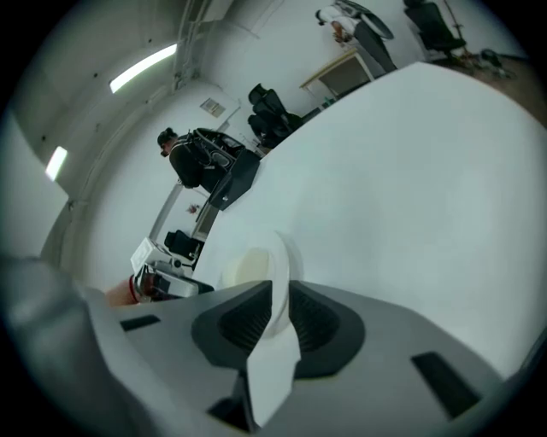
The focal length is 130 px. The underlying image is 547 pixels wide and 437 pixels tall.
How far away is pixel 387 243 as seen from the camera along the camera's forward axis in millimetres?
82

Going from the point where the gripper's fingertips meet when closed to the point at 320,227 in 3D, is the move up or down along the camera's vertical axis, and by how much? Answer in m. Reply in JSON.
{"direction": "up", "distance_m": 0.042}

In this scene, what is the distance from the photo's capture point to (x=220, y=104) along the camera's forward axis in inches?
100.61

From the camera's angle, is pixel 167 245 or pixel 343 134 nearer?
pixel 343 134

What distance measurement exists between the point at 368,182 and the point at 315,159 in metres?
0.117

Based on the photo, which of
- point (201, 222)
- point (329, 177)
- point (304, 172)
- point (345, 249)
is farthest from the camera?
point (201, 222)

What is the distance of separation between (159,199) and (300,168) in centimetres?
285.9

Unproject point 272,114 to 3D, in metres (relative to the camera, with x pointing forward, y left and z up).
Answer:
(1.515, 0.061, 1.429)

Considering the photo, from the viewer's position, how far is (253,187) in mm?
382

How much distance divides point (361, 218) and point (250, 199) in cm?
28.6

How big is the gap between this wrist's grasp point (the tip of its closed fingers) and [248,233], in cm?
16.8

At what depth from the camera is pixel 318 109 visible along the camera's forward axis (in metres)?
2.341

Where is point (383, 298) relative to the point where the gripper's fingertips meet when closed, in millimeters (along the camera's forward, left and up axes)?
(-40, -83, -4)

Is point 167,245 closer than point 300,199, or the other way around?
point 300,199

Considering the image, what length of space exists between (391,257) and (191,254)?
8.765 ft

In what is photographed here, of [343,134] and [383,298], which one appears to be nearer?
[383,298]

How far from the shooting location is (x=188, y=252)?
2090mm

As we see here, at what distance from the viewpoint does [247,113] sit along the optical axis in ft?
9.747

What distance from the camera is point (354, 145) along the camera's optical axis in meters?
0.153

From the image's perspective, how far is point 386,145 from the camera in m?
0.113

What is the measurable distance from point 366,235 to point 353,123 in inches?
7.89

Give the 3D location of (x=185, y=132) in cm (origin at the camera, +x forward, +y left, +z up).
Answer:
(216.6, 199.5, 185.3)

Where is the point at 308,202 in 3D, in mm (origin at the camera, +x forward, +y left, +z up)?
(173, -44, 20)

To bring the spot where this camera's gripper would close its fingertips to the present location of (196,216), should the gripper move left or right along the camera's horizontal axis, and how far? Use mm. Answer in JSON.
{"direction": "left", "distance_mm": 1601}

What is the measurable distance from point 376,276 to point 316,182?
0.142m

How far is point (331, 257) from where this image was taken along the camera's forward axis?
11.5 centimetres

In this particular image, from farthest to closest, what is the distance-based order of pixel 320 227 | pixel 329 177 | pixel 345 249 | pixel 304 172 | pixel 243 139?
pixel 243 139, pixel 304 172, pixel 329 177, pixel 320 227, pixel 345 249
